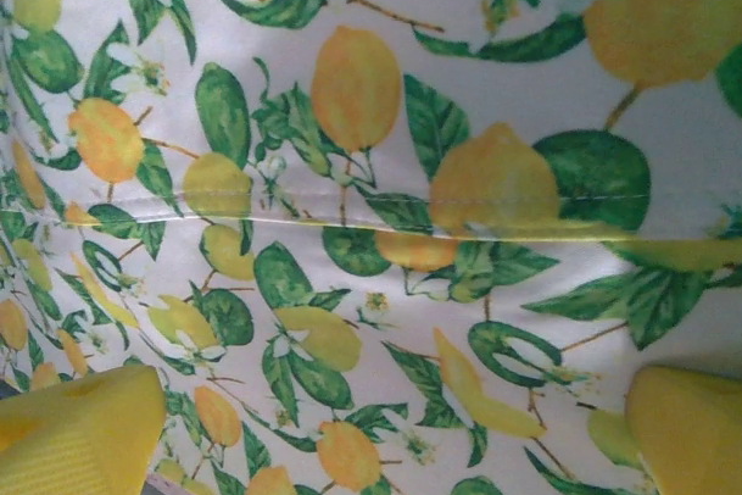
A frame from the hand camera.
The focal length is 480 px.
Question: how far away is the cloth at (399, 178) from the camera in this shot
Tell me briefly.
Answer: Around 9.8 cm.

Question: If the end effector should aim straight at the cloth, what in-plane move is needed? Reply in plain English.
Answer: 0.0 cm right and 3.5 cm up to line up with the cloth.

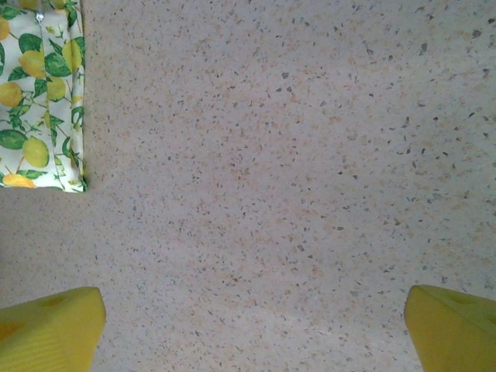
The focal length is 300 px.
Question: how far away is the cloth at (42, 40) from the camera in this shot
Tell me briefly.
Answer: Around 26.0 cm.

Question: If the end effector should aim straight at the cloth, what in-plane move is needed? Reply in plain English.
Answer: 18.1 cm left and 7.3 cm up to line up with the cloth.

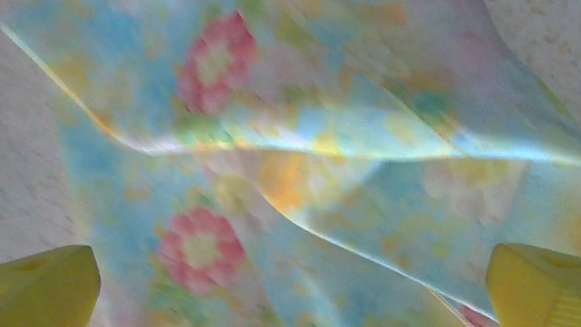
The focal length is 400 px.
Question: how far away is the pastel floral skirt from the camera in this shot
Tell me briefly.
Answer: Around 14.5 cm.

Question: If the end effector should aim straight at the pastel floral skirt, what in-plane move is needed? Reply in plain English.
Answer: 0.6 cm right and 0.3 cm up to line up with the pastel floral skirt.

